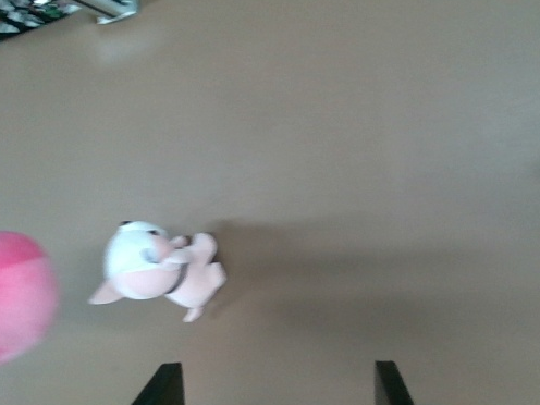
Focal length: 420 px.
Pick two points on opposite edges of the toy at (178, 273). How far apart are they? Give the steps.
Real size ≈ 18.9 cm
Edge pixels: (105, 259), (223, 282)
Apparent size = √((223 - 105)² + (282 - 259)²) = 120 px
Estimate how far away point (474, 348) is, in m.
0.567
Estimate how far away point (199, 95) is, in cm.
69.5
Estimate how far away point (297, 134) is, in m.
0.635
